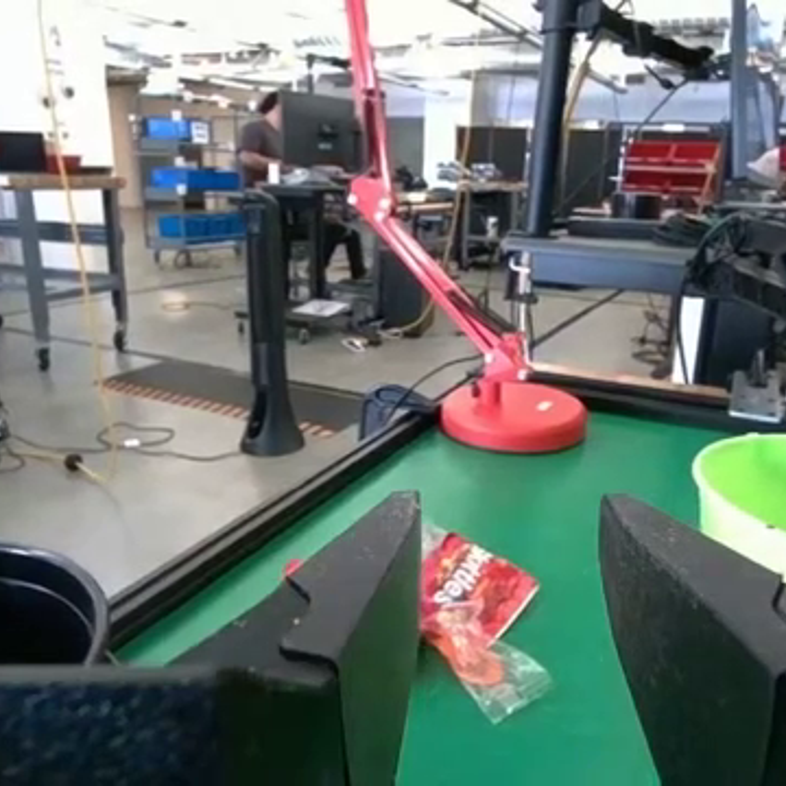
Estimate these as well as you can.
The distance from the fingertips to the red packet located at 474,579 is 0.311 m.
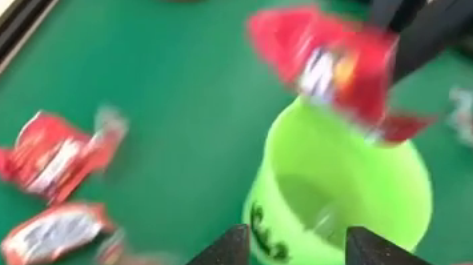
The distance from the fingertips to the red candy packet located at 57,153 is 0.329 m.
